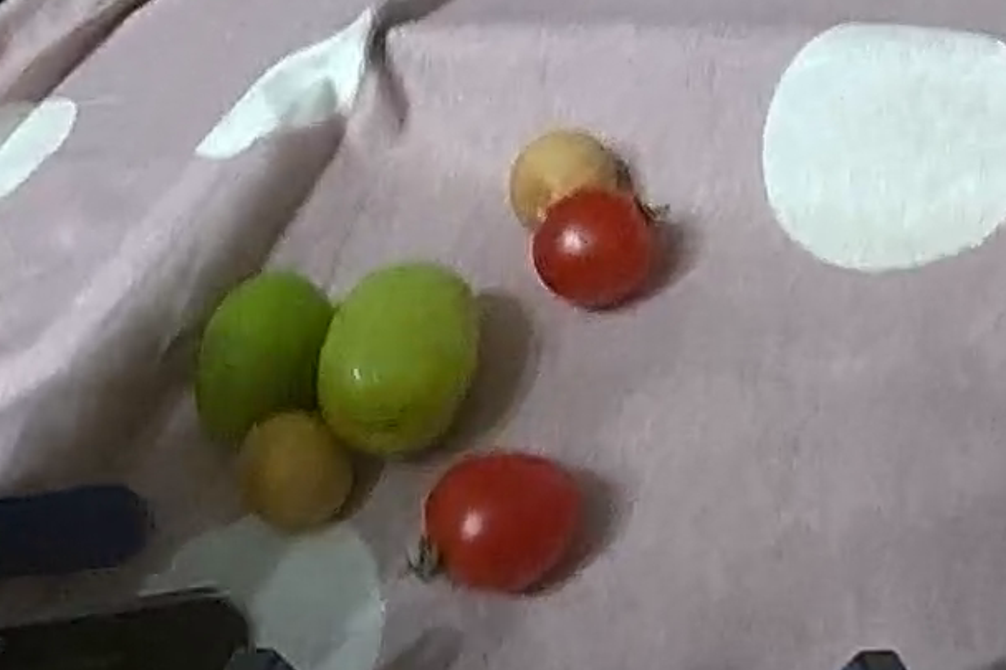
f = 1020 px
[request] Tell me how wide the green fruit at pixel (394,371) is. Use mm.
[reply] 35
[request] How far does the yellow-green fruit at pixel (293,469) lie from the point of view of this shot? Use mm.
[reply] 218
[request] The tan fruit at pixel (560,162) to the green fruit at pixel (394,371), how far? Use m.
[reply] 0.074
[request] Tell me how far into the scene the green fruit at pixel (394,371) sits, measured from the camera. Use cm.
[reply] 21.4
